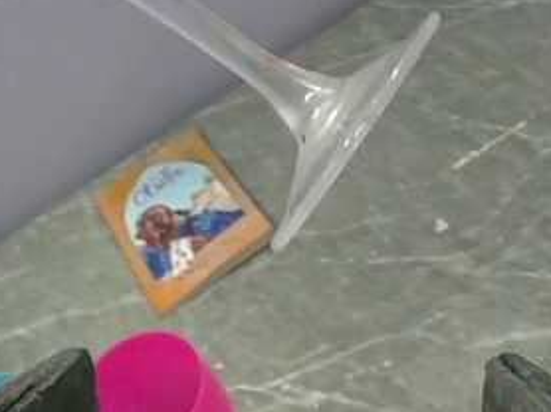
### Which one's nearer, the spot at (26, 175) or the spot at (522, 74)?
The spot at (522, 74).

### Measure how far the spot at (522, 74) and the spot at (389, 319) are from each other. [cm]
Roughly 28.8 cm.

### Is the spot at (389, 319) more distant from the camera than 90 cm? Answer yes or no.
No.

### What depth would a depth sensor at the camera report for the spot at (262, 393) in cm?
Roughly 61.4 cm.

